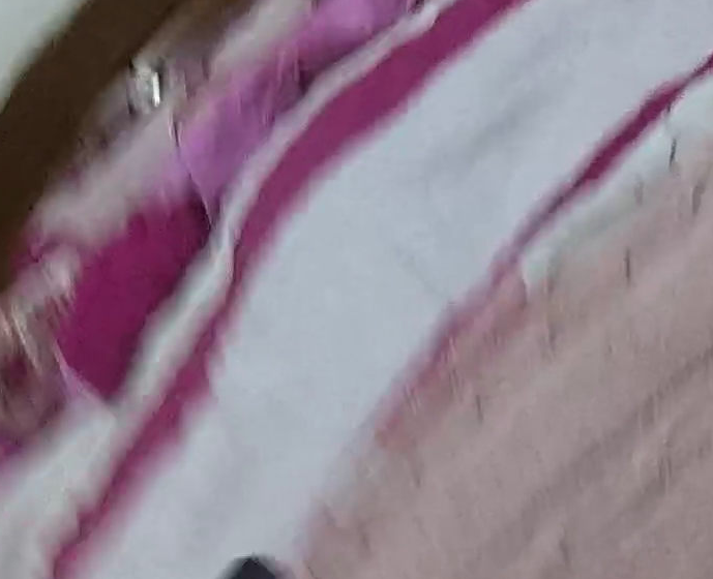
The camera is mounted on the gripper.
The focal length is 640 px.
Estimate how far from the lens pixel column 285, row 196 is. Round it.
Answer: About 0.42 metres
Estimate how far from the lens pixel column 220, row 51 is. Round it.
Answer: About 1.63 metres
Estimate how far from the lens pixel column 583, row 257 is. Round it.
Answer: About 0.16 metres
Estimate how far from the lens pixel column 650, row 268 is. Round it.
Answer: About 0.14 metres
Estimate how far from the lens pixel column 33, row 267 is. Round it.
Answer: About 0.94 metres
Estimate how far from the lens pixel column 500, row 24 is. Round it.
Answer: About 0.33 metres
